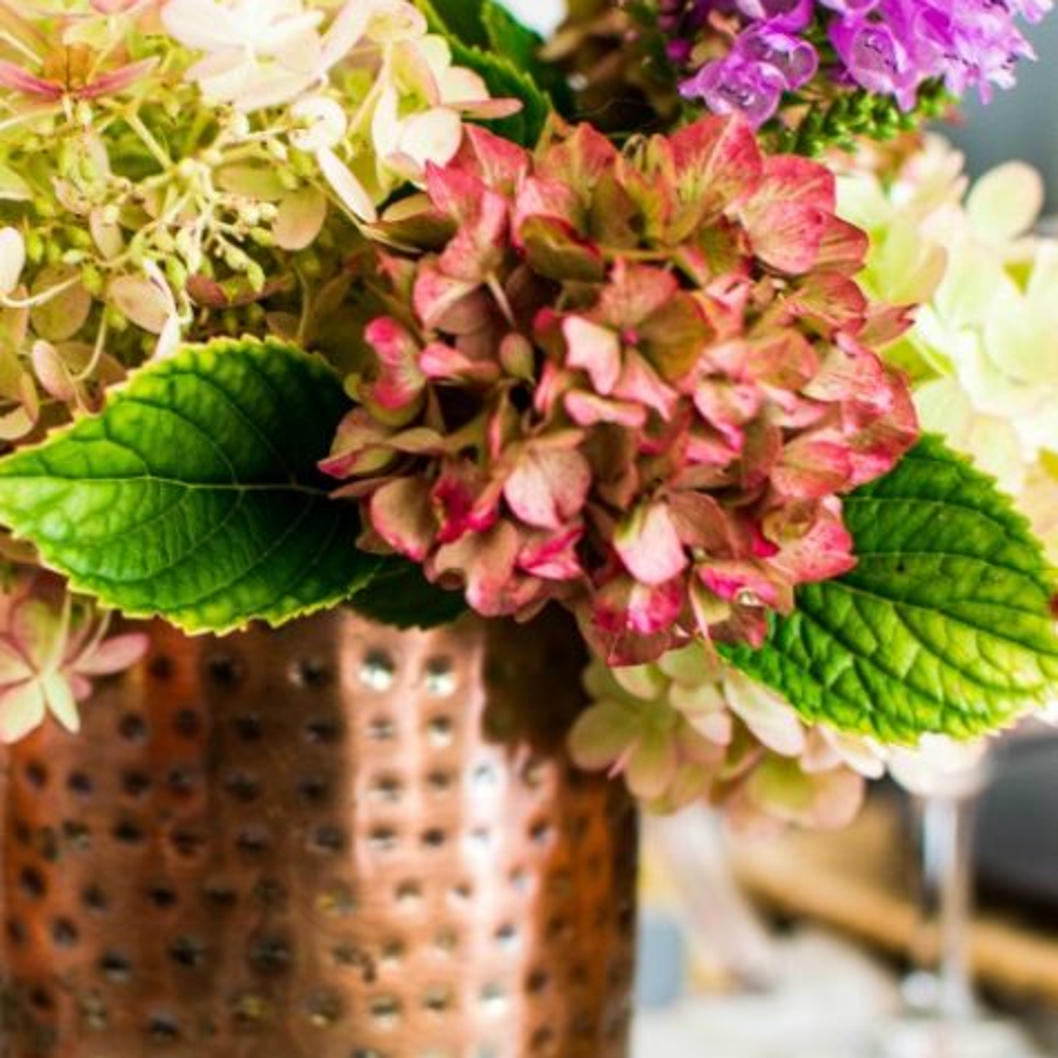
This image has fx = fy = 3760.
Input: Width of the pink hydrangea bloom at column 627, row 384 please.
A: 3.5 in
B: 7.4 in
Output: A
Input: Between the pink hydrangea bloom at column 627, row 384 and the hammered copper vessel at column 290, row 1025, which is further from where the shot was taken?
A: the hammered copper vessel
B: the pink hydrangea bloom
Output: A
